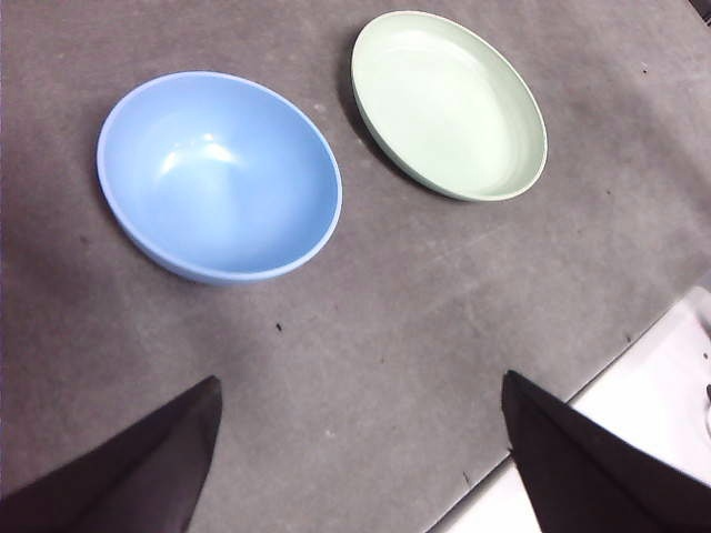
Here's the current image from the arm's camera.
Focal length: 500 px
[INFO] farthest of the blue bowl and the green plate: The green plate
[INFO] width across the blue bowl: 5.5 inches
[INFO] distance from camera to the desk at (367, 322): 13.8 inches
